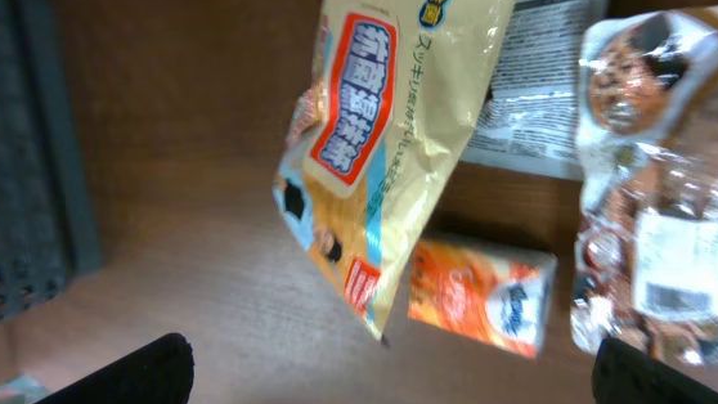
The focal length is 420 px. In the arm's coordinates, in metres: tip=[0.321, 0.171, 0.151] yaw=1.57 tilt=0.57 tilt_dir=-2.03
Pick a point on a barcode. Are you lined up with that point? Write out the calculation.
Barcode: pixel (668, 300)
Where the gripper would land: (535, 223)
Offset right in the image ≈ 0.063 m
Offset up in the image ≈ -0.022 m
Image right, in the arm's axes = (cos(yaw), sin(yaw)) = (cos(1.57), sin(1.57)) = (0.001, 1.000)
Image up, in the arm's axes = (-sin(yaw), cos(yaw)) = (-1.000, 0.001)
Move = offset right · image right + offset up · image up = 0.063 · (0.001, 1.000) + (-0.022) · (-1.000, 0.001) = (0.022, 0.063) m
Goal = tip + move = (0.321, 0.171) + (0.022, 0.063) = (0.343, 0.234) m
Distance to move = √(0.022² + 0.063²) = 0.067 m
Lined up (within 0.02 m)? 0.067 ≥ 0.02, so no
